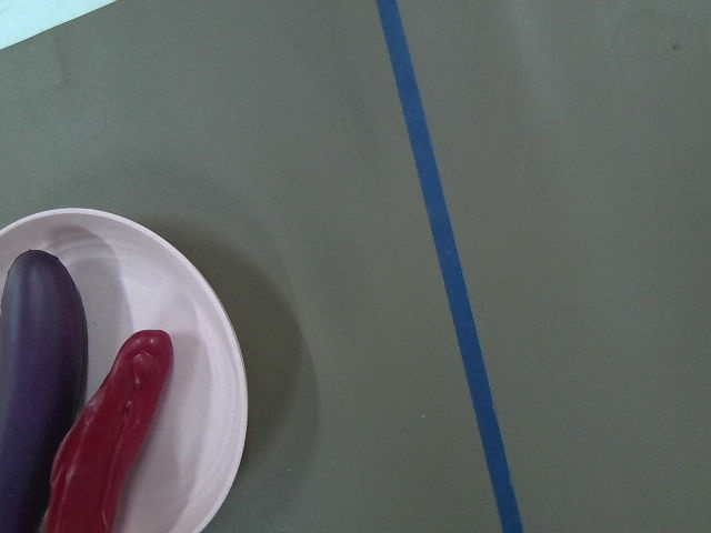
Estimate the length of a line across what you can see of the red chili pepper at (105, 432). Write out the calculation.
True span ≈ 3.5 cm
Edges: (76, 421), (141, 445)
Span in the image = sqrt((141 - 76)^2 + (445 - 421)^2) = 69 px
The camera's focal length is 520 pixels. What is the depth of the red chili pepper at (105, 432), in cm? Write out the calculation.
Distance = focal length * true span / span in the image = 520 * 3.5 / 69 = 26.4 cm
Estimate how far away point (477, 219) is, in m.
0.256
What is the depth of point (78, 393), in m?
0.290
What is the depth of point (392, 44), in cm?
26.0
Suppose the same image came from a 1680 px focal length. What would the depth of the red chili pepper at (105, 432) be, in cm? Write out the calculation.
Distance = focal length * true span / span in the image = 1680 * 3.5 / 69 = 85.2 cm
